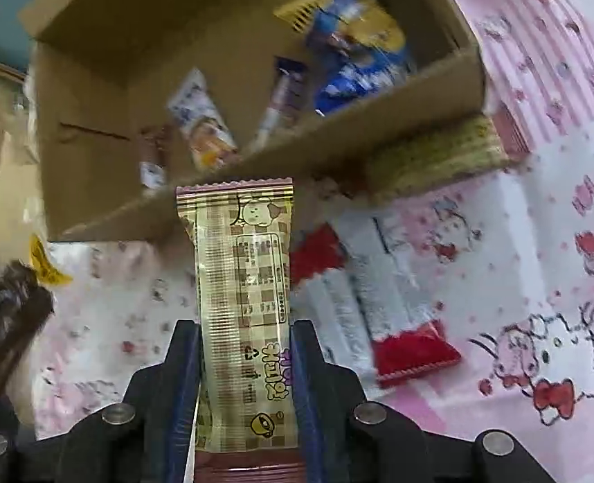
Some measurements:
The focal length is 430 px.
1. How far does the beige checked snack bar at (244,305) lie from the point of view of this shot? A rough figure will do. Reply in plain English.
Seen from the camera, the beige checked snack bar at (244,305) lies at a depth of 5 inches.
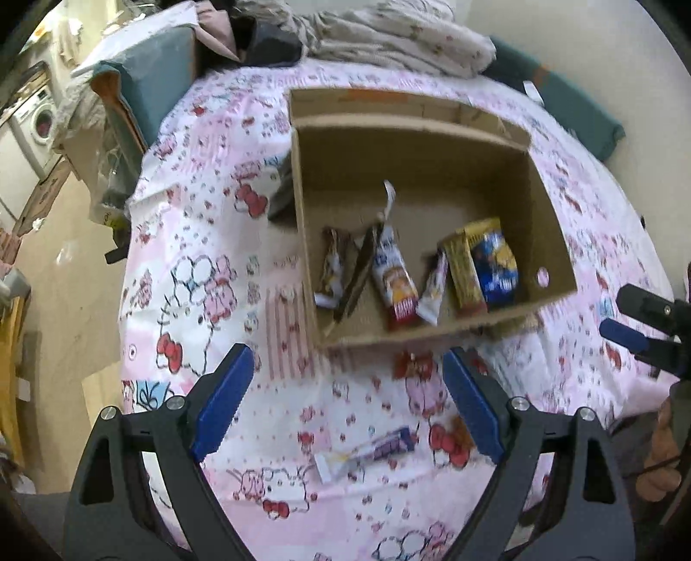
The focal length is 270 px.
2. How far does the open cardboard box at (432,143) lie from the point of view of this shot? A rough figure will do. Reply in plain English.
Seen from the camera, the open cardboard box at (432,143) lies at a depth of 9 inches.
